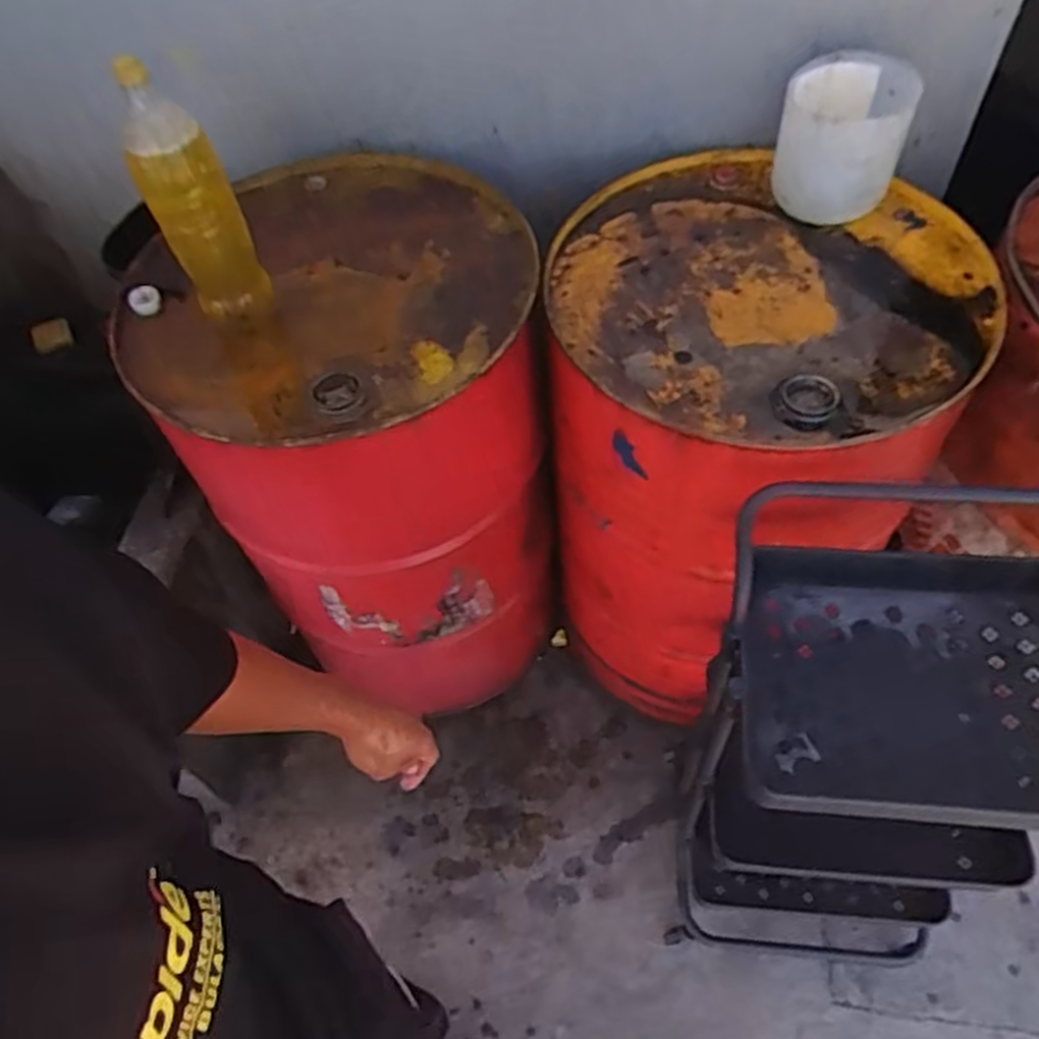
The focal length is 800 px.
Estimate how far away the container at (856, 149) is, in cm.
105.7
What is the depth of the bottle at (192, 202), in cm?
90.7
